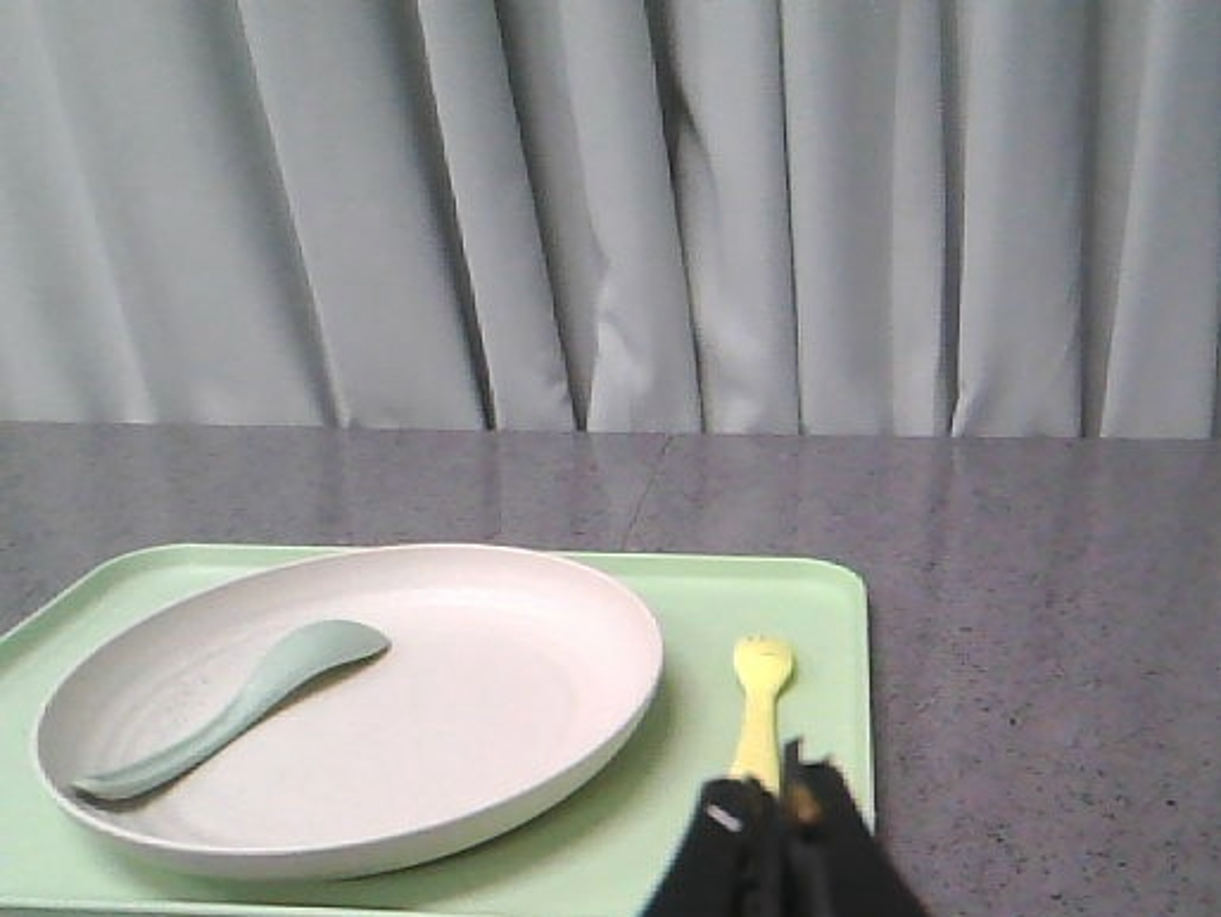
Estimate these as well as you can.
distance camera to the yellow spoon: 50.3 cm
